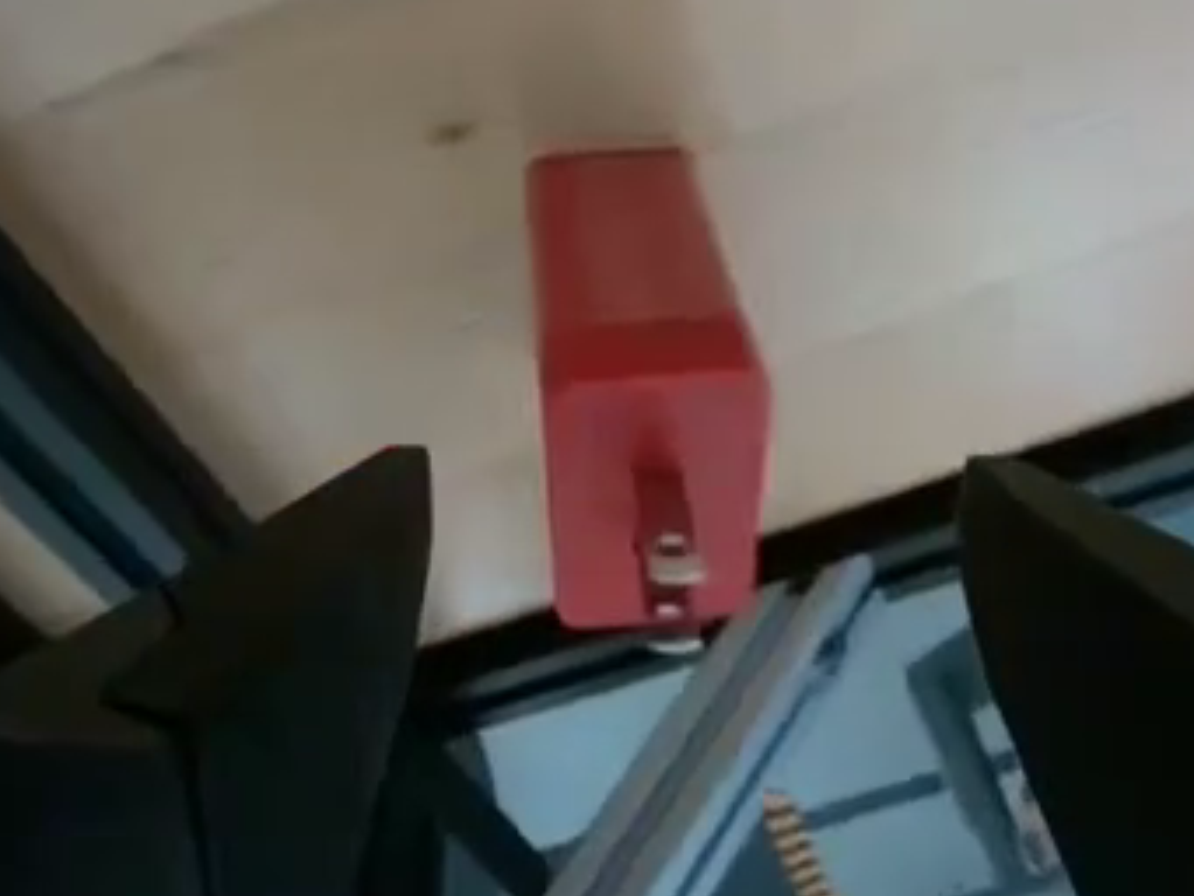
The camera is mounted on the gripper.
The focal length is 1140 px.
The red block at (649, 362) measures 2.6cm across.
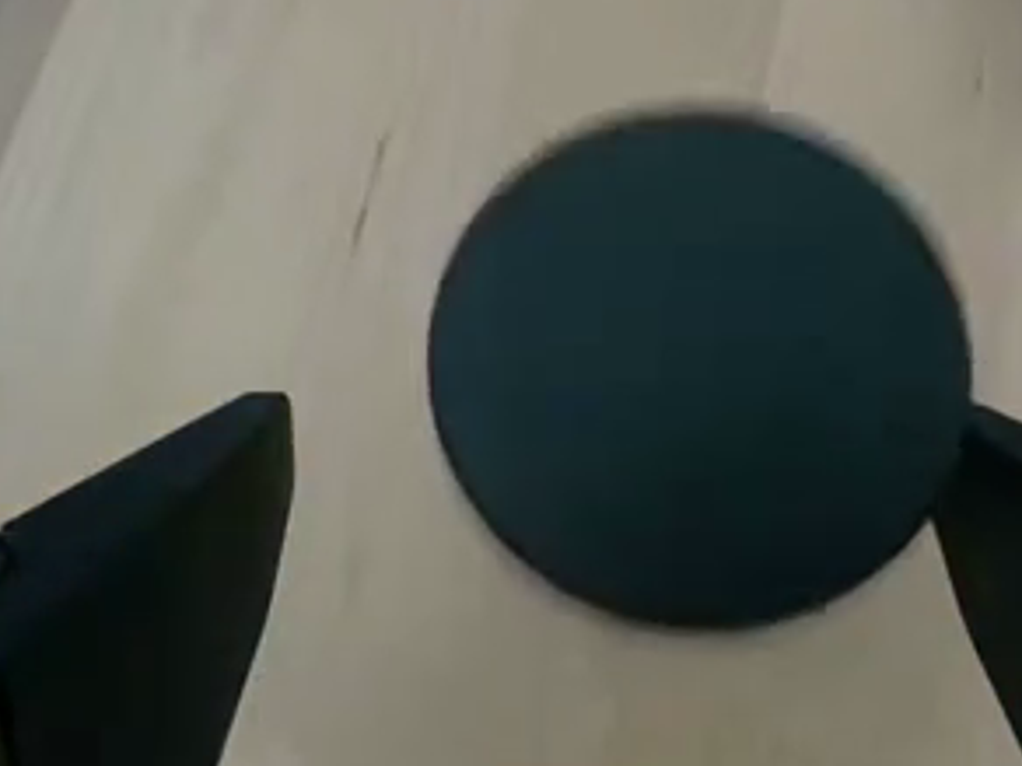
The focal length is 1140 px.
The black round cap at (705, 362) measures 4.4cm across.
